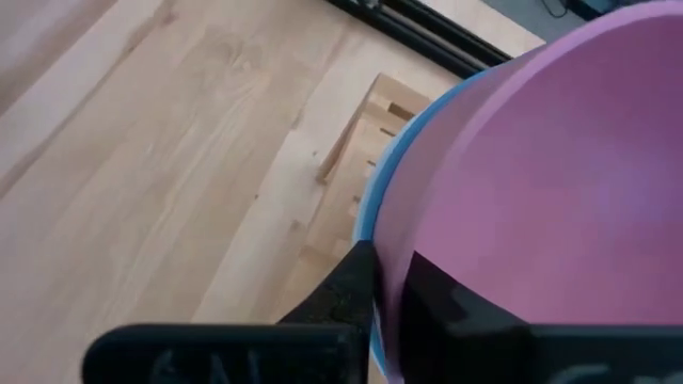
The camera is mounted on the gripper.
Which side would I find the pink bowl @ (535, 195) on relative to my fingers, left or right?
right
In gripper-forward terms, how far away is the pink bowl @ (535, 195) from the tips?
0.029m
